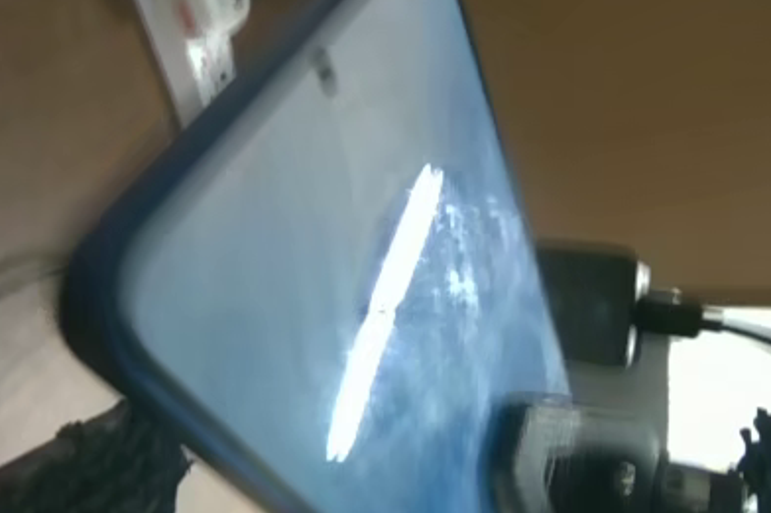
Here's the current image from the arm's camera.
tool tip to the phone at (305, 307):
4 cm.
